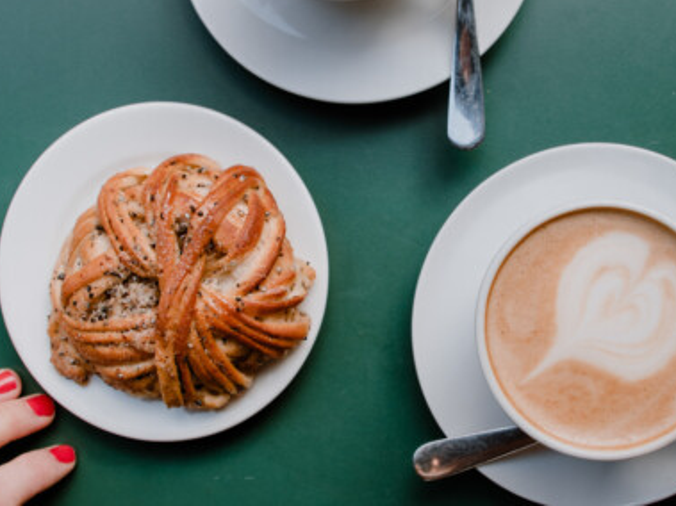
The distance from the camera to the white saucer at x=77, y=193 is 55 cm.
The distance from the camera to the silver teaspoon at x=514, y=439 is 52 cm.
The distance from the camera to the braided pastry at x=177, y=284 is 52 cm.
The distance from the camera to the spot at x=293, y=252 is 55 cm.
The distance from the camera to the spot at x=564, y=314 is 49 cm.
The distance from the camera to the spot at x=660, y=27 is 57 cm.
